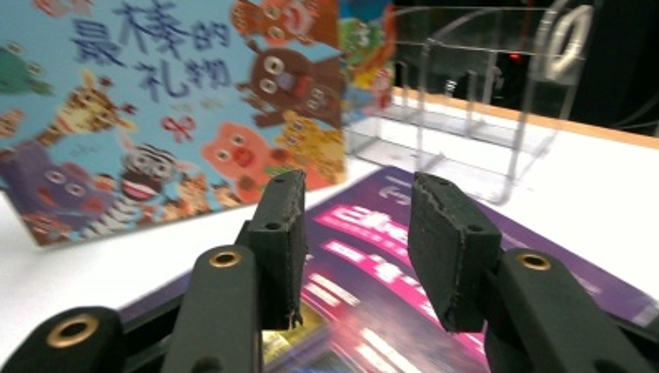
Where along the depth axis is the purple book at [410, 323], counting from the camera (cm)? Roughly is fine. 16 cm
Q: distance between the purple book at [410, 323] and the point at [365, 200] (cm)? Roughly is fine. 11 cm
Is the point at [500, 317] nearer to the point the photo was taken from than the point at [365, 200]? Yep
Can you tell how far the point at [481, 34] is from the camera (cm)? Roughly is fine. 34 cm
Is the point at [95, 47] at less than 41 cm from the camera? Yep
